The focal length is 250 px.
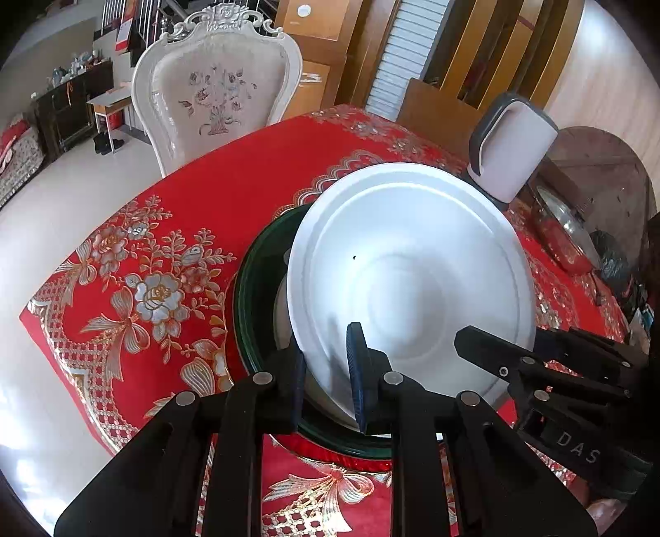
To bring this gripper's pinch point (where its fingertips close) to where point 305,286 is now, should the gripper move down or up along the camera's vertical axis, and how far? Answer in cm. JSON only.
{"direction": "up", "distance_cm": 2.8}

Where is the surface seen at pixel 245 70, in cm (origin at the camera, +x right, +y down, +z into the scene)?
(-22.6, -55.7, 52.2)

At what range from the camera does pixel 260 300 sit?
13.6cm

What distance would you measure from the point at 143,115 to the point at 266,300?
664 mm

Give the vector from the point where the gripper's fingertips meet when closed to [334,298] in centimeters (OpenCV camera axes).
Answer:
(0.5, -1.9, 1.3)

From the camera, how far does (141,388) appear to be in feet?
0.46

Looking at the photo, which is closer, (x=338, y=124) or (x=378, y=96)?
(x=338, y=124)

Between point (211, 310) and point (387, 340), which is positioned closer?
point (387, 340)

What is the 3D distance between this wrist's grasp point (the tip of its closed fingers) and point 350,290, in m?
0.04

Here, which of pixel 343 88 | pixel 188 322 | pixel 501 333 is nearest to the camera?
pixel 501 333

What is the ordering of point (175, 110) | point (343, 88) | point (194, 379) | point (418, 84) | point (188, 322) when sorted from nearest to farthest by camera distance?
1. point (194, 379)
2. point (188, 322)
3. point (175, 110)
4. point (418, 84)
5. point (343, 88)

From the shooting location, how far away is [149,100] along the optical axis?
1.358ft

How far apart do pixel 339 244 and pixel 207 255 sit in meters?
0.15

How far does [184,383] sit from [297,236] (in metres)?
0.14

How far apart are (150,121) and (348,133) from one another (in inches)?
20.23

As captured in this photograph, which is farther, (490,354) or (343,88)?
(343,88)

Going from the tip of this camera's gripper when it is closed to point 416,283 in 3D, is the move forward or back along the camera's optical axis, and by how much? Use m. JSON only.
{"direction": "forward", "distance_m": 0.039}

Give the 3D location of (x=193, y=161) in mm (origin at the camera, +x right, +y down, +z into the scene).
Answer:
(-197, -160, 315)

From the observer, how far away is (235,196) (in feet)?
0.94

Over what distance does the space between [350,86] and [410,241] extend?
1.07m

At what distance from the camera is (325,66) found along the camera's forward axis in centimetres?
81.8

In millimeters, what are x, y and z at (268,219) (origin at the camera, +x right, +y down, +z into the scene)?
(-64, -55, 273)

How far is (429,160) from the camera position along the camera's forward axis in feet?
1.64

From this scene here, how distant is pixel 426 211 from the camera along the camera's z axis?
0.523ft

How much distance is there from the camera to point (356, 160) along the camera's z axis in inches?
15.95

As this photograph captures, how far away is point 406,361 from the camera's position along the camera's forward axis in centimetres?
15.4

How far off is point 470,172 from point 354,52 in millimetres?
775
